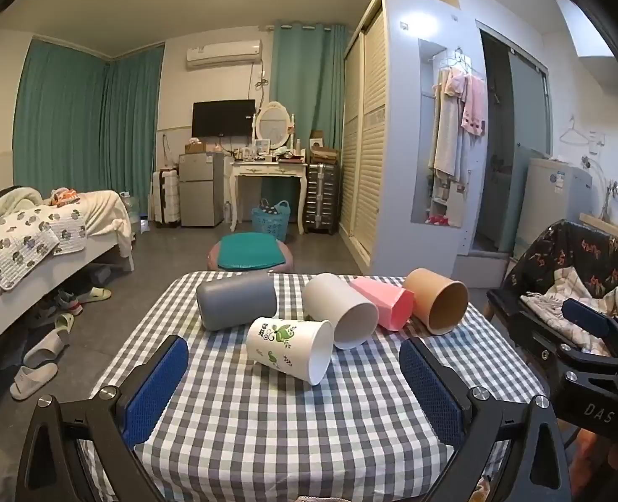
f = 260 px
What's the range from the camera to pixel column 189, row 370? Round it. 25 cm.
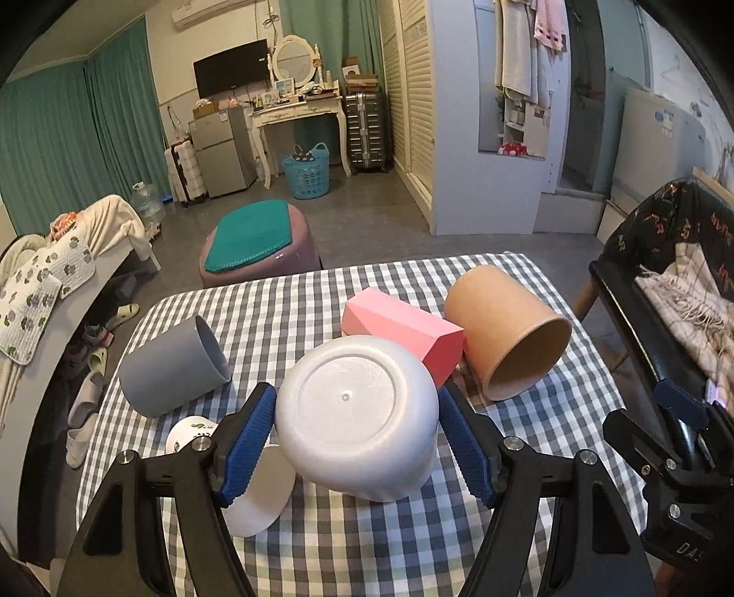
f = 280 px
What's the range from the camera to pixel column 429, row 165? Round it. 128 cm.
